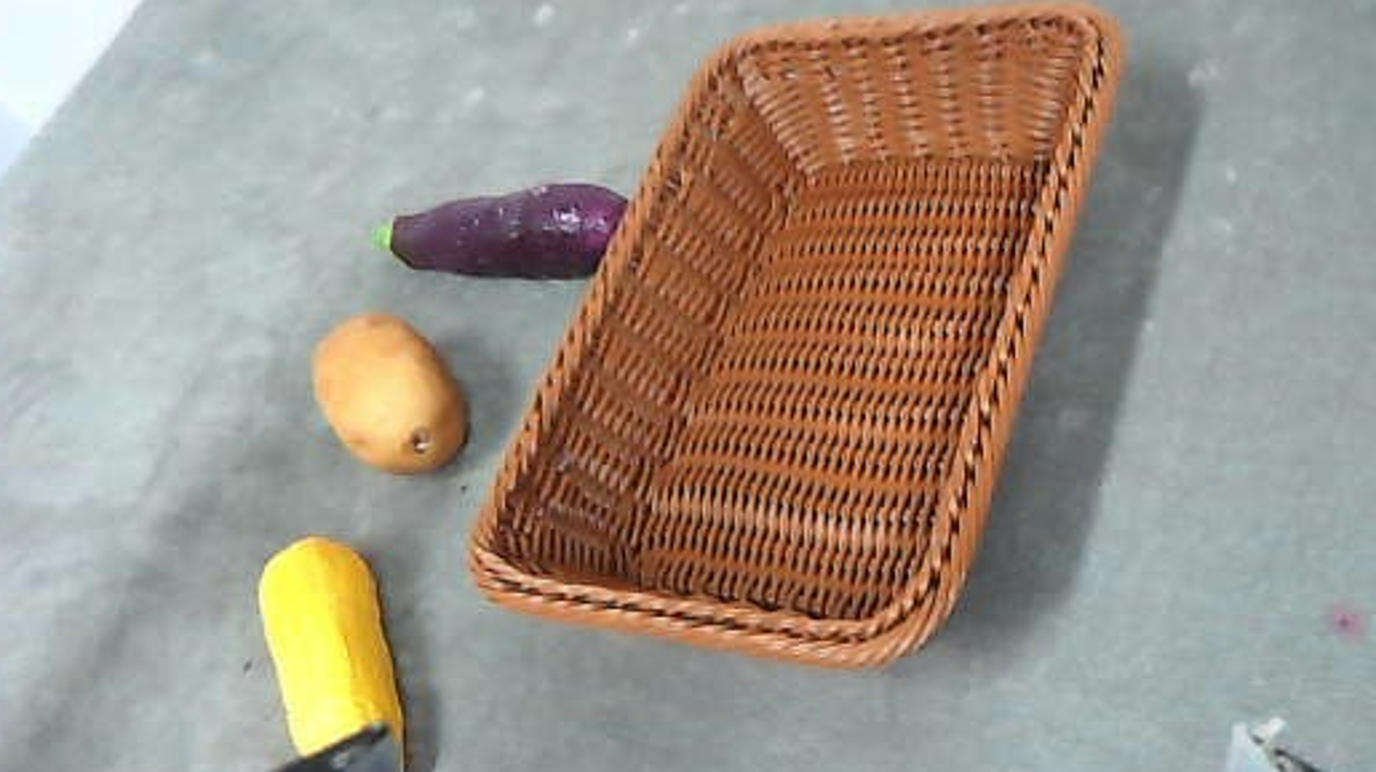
If the photo is trimmed a little at a time from the bottom, which of the tan potato or the purple eggplant gets cut off first? The tan potato.
Which would need a smaller patch of clear table to be put down, the brown wicker basket at 813,324 or the tan potato? The tan potato.
Suppose the robot's fingers can barely span the brown wicker basket at 813,324. Would they span the tan potato? Yes.
